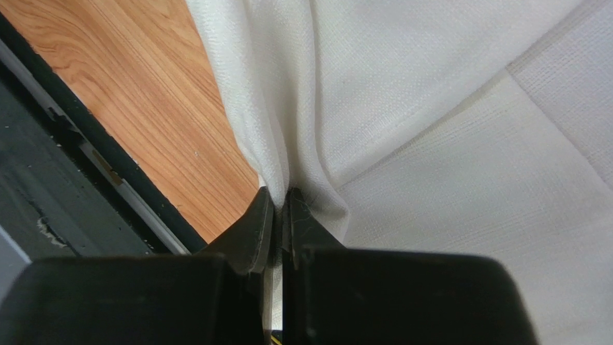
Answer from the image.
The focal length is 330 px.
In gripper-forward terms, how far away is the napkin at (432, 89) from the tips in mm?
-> 10 mm.
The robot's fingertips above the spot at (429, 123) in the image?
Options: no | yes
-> no
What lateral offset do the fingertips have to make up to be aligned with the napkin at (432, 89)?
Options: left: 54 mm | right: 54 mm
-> right: 54 mm
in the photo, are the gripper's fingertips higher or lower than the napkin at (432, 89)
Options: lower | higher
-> lower
